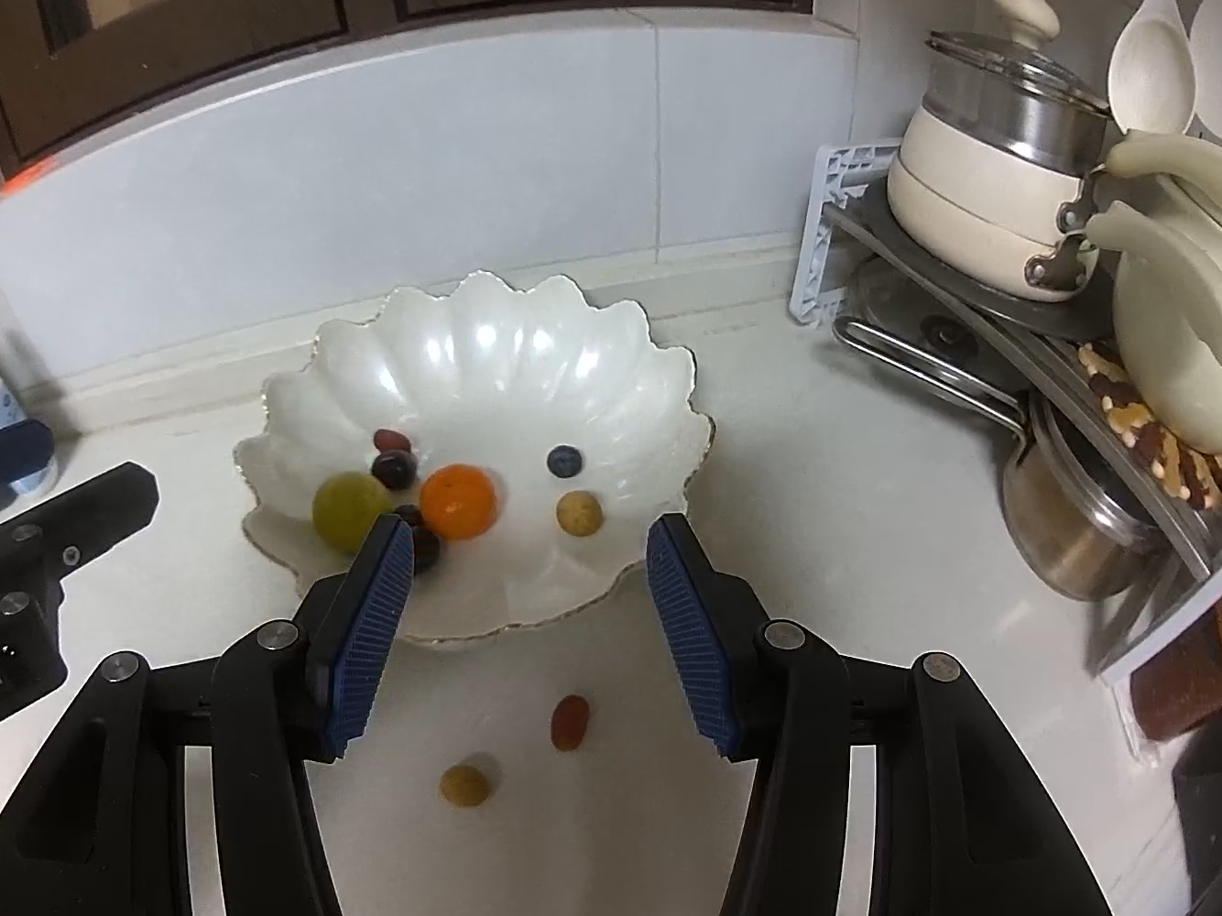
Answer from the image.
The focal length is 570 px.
Input: Suppose the green fruit seen at x=350, y=498 gets nudged to the right in the picture; would it end up more centred?
Output: yes
Input: Suppose someone pokes the green fruit seen at x=350, y=498 so it slides left in the picture; does it go toward the centre or away from the centre of the frame?
Output: away from the centre
